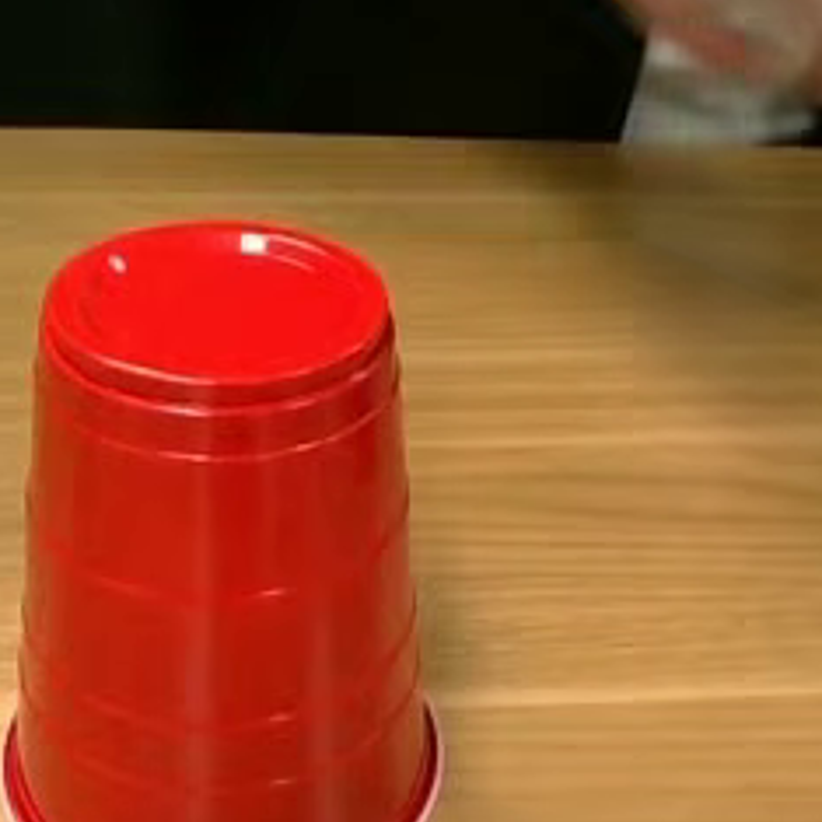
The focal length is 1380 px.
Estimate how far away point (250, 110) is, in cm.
63.8
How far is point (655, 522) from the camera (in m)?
0.384
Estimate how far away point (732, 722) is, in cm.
32.0
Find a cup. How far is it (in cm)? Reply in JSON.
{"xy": [218, 743], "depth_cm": 24.9}
